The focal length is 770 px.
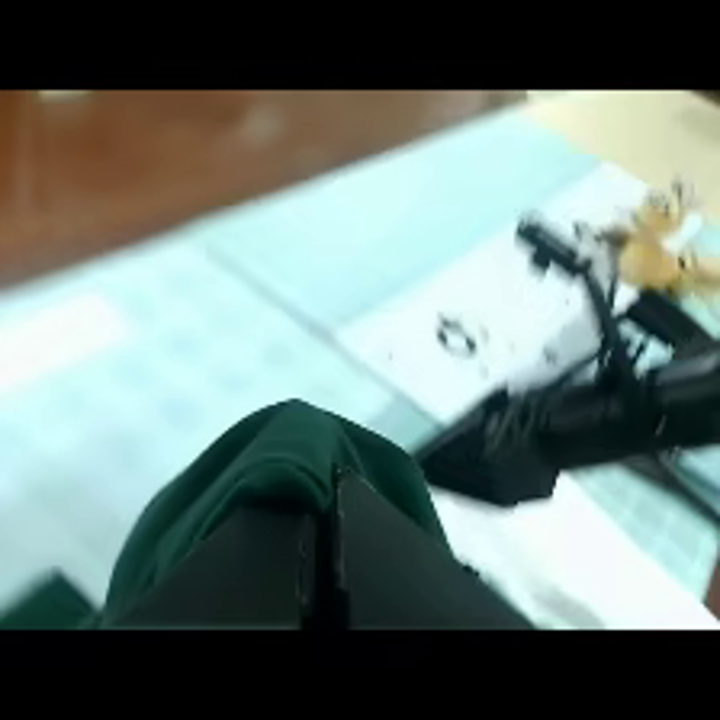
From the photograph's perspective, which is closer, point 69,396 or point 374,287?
point 69,396

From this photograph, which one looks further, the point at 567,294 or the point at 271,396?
the point at 567,294

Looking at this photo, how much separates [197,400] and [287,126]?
0.67 meters

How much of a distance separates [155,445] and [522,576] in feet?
1.26

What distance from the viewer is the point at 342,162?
4.196 ft

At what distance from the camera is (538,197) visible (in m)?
1.46

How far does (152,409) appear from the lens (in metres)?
0.77

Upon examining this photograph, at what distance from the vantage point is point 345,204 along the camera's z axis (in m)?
1.19

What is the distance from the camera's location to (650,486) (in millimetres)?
959

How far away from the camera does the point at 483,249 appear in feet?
4.08

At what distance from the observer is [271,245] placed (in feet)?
3.42

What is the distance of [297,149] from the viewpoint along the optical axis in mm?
1256

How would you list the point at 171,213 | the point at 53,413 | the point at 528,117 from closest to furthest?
the point at 53,413
the point at 171,213
the point at 528,117

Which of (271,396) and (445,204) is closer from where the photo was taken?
(271,396)

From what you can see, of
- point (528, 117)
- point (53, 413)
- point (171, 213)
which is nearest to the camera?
point (53, 413)

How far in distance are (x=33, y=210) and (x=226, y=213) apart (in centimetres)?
25.3

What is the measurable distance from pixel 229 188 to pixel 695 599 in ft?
2.60

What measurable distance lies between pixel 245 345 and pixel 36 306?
0.744 feet

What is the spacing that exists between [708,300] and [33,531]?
4.054ft

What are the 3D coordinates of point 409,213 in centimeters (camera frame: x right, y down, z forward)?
(11.9, -25.5, 124.1)

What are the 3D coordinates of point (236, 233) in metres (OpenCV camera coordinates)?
(-0.133, -0.187, 1.034)

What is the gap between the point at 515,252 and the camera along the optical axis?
50.21 inches

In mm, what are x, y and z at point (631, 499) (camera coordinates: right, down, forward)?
(355, 153, 927)
